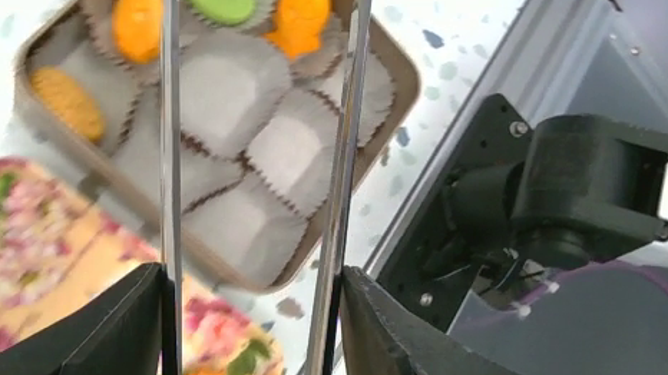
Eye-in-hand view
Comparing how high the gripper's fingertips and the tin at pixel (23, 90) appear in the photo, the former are lower.
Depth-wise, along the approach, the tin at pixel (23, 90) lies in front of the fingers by 12 cm.
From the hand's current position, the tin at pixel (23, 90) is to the left.
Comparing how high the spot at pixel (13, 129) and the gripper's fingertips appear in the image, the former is higher.
